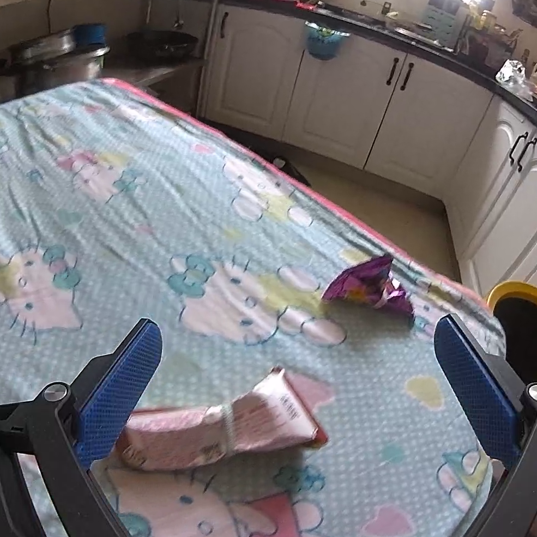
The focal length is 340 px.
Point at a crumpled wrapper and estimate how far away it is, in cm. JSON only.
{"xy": [368, 291], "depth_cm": 27.4}
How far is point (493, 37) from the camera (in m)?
1.331
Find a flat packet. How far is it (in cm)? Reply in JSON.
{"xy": [223, 425], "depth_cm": 15.8}
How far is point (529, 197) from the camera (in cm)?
79.2
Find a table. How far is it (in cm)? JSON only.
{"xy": [22, 191], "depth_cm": 27.0}
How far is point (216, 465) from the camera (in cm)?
15.9
